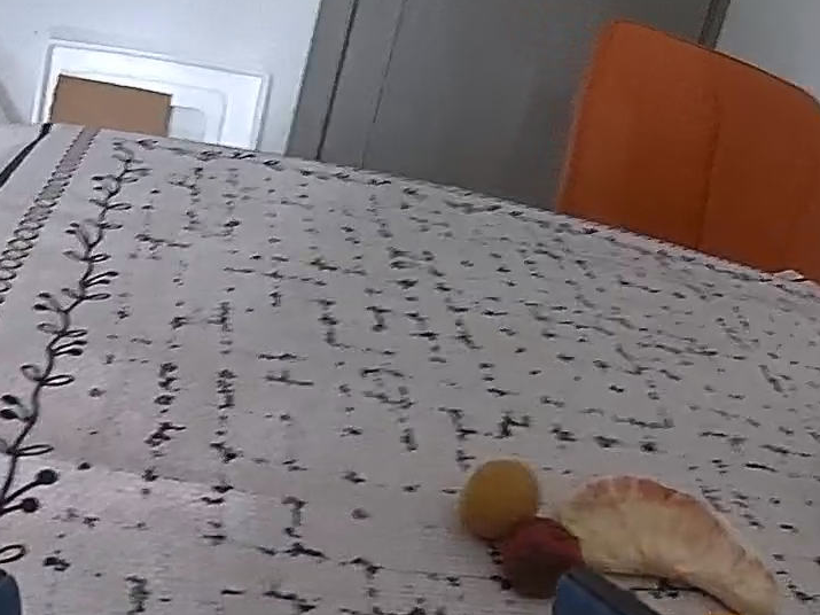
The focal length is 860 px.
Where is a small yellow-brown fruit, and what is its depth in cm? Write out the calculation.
Position in the image: (500, 497)
Edge pixels: (463, 523), (532, 472)
Span in pixels = sqrt((532 - 463)^2 + (523 - 472)^2) = 86 px
Real span ≈ 2.8 cm
Distance from the camera = focal length * real span / span in pixels = 860 * 2.8 / 86 = 28.0 cm
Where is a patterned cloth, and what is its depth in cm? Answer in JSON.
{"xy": [187, 388], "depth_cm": 29.8}
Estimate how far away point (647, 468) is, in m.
0.325
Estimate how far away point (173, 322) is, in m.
0.342
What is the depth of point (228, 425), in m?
0.286
